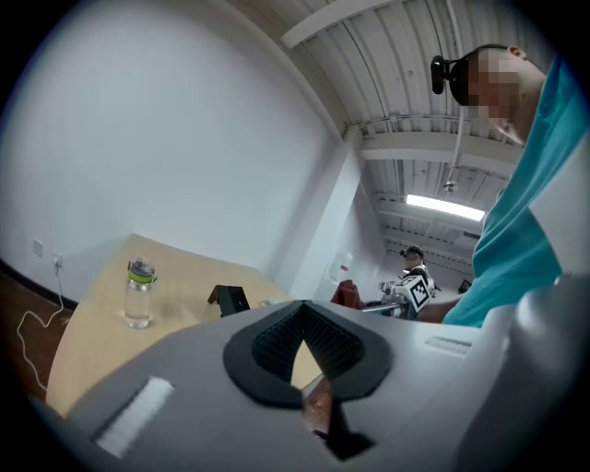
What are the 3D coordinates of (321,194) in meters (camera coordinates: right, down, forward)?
(0.263, -0.444, 1.489)

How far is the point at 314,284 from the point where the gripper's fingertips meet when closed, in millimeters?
1588

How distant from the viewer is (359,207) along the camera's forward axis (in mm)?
2630

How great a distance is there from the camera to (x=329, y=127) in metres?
1.39

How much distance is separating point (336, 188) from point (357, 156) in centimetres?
65.3

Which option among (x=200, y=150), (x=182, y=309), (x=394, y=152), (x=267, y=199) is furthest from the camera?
(x=394, y=152)

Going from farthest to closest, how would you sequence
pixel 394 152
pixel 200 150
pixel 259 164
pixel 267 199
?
pixel 394 152 → pixel 267 199 → pixel 259 164 → pixel 200 150

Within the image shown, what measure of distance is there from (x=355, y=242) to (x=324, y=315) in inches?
118.74

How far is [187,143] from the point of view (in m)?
0.64

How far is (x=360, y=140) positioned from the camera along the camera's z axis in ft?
5.25

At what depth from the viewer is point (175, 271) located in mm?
517

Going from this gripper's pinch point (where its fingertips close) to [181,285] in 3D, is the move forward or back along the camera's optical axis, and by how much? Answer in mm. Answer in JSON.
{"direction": "forward", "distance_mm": 347}

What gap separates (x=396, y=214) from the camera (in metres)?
2.80

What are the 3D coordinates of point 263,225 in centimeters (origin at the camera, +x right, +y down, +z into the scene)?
(-30.3, -8.7, 121.1)

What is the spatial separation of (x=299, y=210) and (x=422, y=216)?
2.88 metres

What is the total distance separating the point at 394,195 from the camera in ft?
8.74

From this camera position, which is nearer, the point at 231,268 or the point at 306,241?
the point at 231,268

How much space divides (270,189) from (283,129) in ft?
1.87

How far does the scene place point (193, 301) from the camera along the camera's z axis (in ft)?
1.35

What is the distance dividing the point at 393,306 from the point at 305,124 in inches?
63.74

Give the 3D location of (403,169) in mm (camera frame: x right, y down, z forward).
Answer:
(1780, -1112, 1881)

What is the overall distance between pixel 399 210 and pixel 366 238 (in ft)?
3.40

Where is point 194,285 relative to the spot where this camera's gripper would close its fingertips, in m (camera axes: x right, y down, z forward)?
(-0.461, 0.169, 0.405)

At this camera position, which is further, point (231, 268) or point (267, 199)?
point (267, 199)

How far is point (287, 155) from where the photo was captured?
46.58 inches

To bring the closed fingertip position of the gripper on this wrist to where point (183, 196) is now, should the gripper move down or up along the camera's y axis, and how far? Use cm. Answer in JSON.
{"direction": "up", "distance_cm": 29.7}

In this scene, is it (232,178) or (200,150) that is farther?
(232,178)
